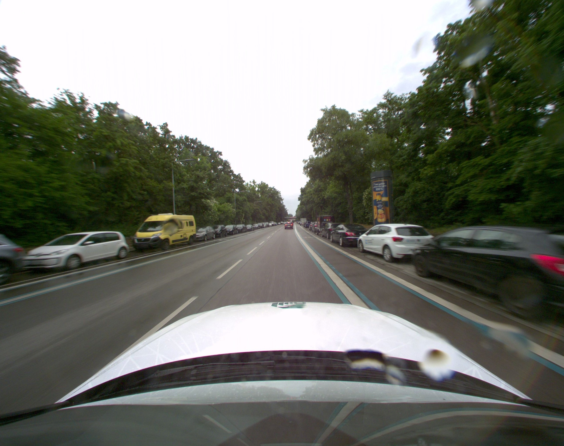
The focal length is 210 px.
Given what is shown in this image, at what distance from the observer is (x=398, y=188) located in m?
24.4

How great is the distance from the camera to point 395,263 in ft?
25.1

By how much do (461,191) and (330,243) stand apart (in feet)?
28.6

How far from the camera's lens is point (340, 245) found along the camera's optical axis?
539 inches

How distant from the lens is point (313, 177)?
925 inches

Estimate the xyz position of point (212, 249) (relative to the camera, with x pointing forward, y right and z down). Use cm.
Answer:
(1336, -465, 173)

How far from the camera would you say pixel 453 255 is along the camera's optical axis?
466cm

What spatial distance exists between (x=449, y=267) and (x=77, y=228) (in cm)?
2041

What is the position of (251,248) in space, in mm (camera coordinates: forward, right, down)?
(12662, -2071, 1578)

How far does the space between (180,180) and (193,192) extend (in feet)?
9.84

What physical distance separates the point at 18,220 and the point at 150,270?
27.5 feet

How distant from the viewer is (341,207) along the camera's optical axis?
141ft

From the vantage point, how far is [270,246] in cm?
1298

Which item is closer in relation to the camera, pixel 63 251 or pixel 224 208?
pixel 63 251

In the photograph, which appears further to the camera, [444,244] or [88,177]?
[88,177]

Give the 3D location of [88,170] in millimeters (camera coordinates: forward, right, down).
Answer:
(16733, -15661, -4037)

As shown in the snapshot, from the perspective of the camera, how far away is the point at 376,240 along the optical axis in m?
8.73

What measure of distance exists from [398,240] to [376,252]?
1548mm

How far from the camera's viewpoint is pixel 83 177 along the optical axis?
44.7ft

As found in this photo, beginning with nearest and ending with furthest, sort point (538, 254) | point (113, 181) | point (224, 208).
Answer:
1. point (538, 254)
2. point (113, 181)
3. point (224, 208)

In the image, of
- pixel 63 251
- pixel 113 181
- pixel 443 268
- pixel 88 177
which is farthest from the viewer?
pixel 113 181

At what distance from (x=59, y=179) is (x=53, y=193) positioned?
1.37m

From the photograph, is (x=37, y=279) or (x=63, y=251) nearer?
(x=37, y=279)
